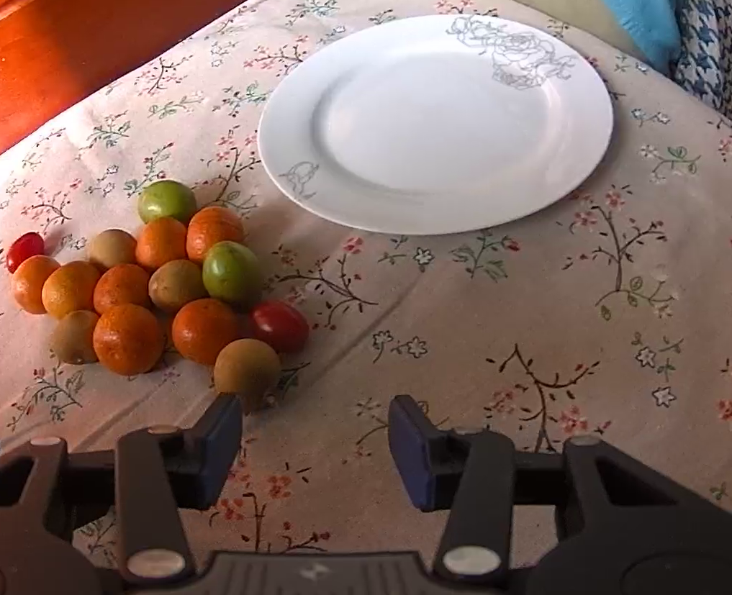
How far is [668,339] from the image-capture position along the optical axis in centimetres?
20.1

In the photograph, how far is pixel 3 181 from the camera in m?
0.354

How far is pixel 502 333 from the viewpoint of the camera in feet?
0.714

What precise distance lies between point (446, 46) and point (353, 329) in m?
0.216

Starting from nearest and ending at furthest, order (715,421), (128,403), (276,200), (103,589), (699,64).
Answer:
(103,589)
(715,421)
(128,403)
(276,200)
(699,64)

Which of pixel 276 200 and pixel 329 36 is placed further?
pixel 329 36

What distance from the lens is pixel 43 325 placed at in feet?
0.845

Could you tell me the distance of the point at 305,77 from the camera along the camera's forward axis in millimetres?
327

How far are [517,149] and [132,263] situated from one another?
0.687ft

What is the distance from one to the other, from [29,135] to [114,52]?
10.9 cm

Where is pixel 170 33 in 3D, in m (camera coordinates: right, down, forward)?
(-0.173, -0.239, 0.419)

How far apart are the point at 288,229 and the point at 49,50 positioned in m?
0.300

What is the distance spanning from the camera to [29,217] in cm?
31.8

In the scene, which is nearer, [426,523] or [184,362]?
[426,523]

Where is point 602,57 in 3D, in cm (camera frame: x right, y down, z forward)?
(15.6, -15.2, 29.9)

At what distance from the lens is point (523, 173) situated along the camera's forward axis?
0.251m

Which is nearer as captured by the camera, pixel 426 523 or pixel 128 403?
pixel 426 523

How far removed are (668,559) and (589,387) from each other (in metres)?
0.152

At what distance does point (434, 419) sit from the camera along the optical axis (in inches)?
7.93

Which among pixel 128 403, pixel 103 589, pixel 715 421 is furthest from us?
pixel 128 403

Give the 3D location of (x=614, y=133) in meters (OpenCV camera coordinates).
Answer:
(0.140, -0.089, 0.267)

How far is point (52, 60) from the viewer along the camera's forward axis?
0.369m

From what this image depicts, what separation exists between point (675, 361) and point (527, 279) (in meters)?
0.075
